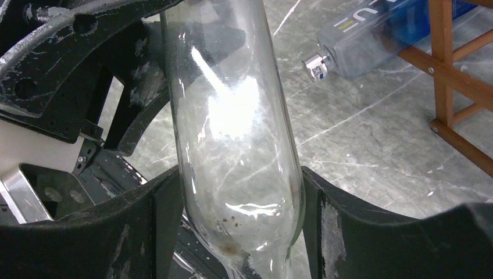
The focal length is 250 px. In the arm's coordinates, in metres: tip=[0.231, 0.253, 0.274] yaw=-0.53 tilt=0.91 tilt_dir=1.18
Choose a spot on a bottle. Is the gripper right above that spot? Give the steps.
Bottle: pixel (240, 170)
Where the gripper would land: (241, 169)
Offset right in the image ≈ 0.007 m
Offset up in the image ≈ 0.003 m
Image right, in the arm's axes = (cos(yaw), sin(yaw)) = (cos(-0.53), sin(-0.53)) = (0.863, -0.506)
Image up, in the arm's axes = (-sin(yaw), cos(yaw)) = (0.506, 0.863)
Move = offset right × image right + offset up × image up = 0.007 × (0.863, -0.506) + 0.003 × (0.506, 0.863) = (0.008, -0.001) m
New position = tip + move = (0.231, 0.253) + (0.008, -0.001) = (0.239, 0.252) m
Length of the move = √(0.008² + (-0.001)²) = 0.008 m
Lined up (within 0.02 m)? 0.008 < 0.02, so yes
